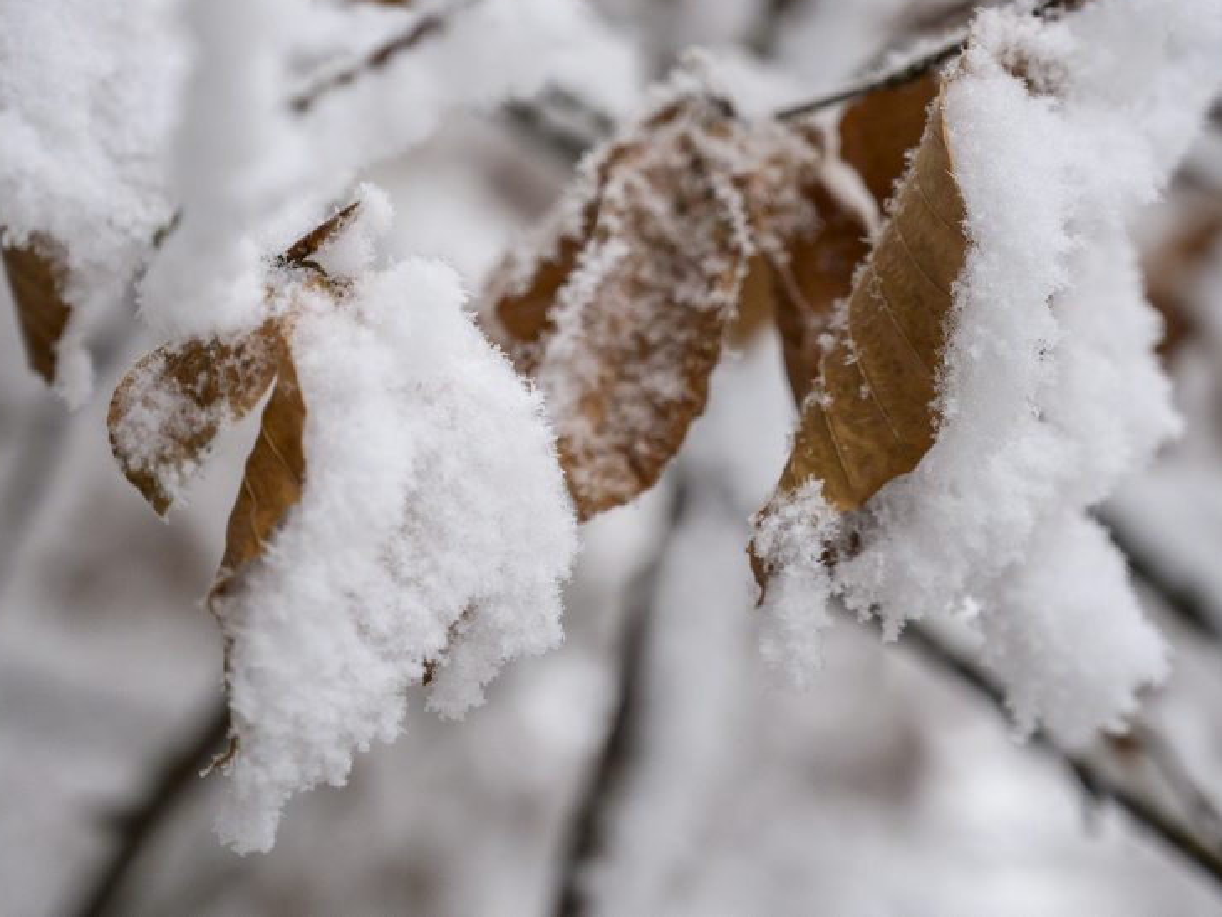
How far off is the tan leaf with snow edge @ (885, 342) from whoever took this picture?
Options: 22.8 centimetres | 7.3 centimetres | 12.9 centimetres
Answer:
12.9 centimetres
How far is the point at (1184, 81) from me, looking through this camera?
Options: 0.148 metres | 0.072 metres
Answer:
0.148 metres
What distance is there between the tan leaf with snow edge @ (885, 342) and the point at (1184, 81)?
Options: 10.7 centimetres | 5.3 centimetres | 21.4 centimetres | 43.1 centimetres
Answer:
5.3 centimetres
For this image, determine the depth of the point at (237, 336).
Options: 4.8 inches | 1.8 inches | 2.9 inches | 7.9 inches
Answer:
4.8 inches
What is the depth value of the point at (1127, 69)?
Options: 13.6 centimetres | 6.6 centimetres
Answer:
13.6 centimetres
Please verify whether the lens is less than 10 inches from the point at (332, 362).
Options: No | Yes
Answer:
Yes
